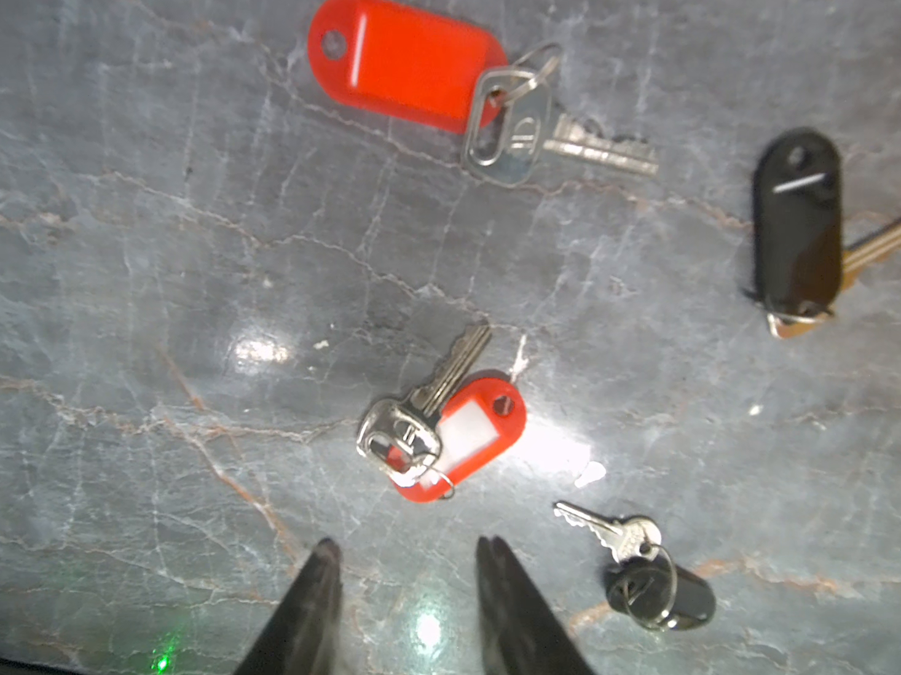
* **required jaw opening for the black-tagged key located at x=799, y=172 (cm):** 2.4
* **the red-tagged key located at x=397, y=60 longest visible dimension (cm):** 4.1
